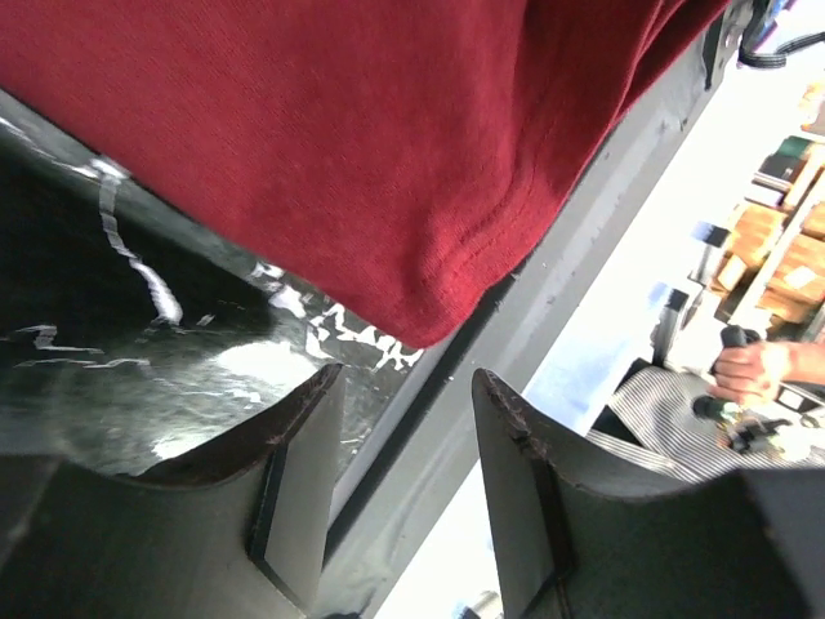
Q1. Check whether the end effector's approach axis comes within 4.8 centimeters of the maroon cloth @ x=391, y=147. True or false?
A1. false

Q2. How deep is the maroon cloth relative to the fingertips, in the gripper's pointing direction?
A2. 2.4 centimeters

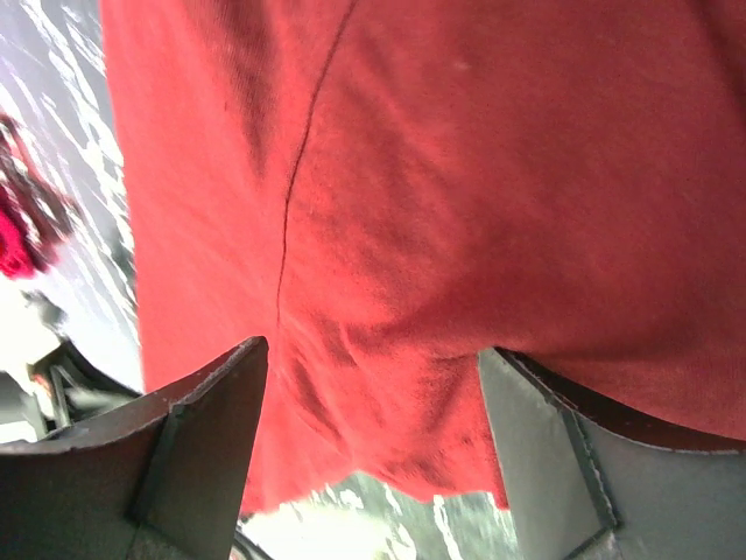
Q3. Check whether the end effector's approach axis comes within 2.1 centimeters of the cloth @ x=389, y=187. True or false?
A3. false

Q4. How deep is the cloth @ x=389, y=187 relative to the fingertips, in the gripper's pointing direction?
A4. 2.9 centimeters

